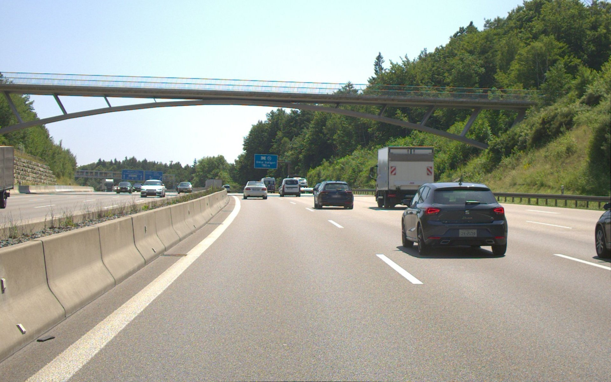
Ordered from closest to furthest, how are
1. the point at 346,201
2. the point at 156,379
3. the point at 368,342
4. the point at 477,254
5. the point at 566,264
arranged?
the point at 156,379
the point at 368,342
the point at 566,264
the point at 477,254
the point at 346,201

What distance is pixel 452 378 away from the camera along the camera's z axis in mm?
8239

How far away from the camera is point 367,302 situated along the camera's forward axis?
43.5ft

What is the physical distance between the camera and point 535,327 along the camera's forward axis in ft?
36.8

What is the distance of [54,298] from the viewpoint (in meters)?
11.2

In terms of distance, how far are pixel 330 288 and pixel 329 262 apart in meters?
4.56

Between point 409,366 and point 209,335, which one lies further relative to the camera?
point 209,335

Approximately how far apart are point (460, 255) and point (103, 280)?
9.49m

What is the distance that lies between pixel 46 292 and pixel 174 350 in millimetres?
2118

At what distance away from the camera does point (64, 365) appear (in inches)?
344

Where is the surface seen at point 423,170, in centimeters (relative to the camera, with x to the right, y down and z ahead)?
(599, -84, 5439)

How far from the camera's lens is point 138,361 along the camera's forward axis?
29.4ft

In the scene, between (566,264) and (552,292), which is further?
(566,264)

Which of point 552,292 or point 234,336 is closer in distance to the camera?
point 234,336

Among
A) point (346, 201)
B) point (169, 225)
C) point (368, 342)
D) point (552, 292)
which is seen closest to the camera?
point (368, 342)

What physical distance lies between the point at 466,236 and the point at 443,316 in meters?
7.73

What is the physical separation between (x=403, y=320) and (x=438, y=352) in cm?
220

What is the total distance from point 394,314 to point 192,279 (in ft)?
15.5

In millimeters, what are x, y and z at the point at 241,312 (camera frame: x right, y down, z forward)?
(-700, 1401, 12265)

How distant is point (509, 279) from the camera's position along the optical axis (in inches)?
646

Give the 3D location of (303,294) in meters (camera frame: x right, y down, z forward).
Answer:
(0.00, 1.38, 14.13)

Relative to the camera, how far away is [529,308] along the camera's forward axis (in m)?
12.7

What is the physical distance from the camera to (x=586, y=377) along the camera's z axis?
8377mm
